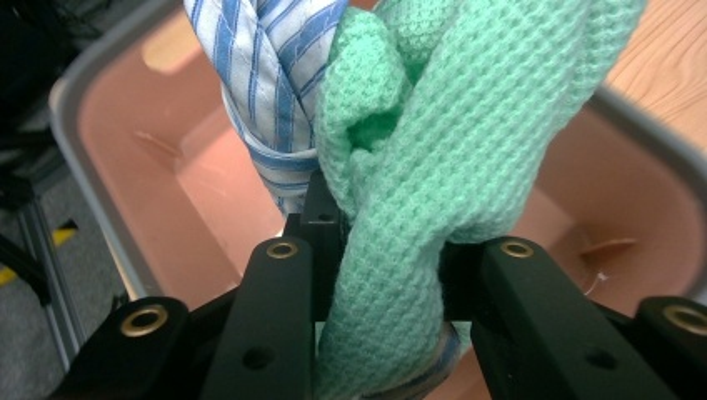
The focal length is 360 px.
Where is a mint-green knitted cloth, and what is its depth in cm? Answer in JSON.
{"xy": [462, 77], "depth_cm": 6.7}
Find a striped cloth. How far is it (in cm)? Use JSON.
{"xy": [265, 37], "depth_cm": 8.5}
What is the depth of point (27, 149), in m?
1.226
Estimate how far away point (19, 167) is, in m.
1.249
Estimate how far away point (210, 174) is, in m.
0.262
